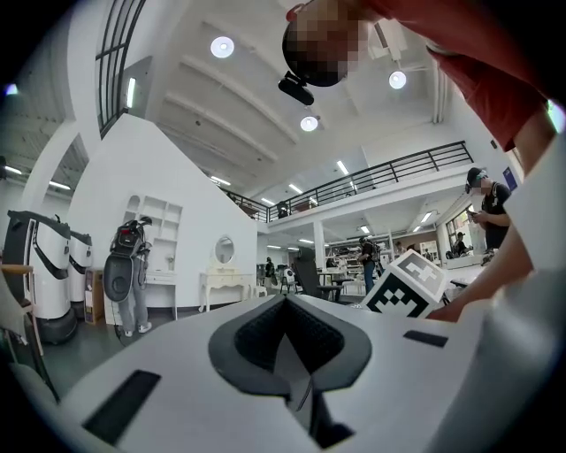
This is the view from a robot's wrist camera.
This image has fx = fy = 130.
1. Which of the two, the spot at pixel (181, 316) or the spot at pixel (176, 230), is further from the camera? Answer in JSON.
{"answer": "spot at pixel (176, 230)"}
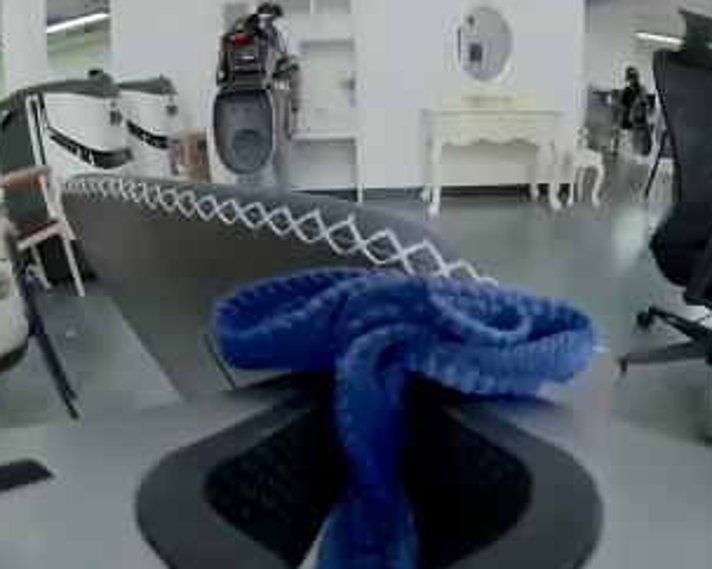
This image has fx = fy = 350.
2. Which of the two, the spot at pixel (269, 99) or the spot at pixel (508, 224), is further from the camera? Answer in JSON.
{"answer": "spot at pixel (508, 224)"}
